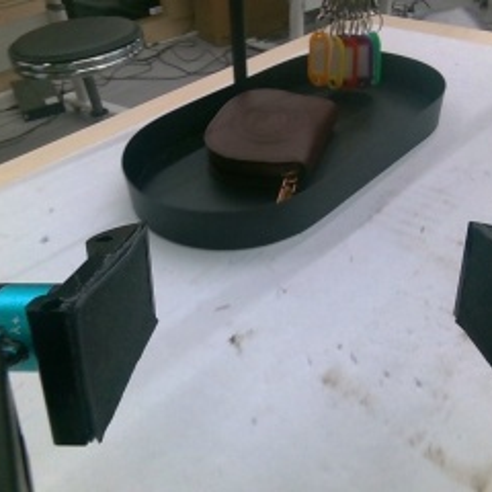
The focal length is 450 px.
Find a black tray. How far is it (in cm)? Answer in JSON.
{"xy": [203, 214], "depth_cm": 25.2}
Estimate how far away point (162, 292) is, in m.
0.24
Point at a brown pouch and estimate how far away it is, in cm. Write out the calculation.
Location: (271, 126)
Opposite edges: (213, 120), (320, 155)
Span in pixels = sqrt((320 - 213)**2 + (155 - 120)**2) = 113 px
True span ~ 8.6 cm
Distance = focal length * true span / span in pixels = 450 * 8.6 / 113 = 34.2 cm
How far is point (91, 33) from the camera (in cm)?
102.2
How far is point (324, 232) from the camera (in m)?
0.28
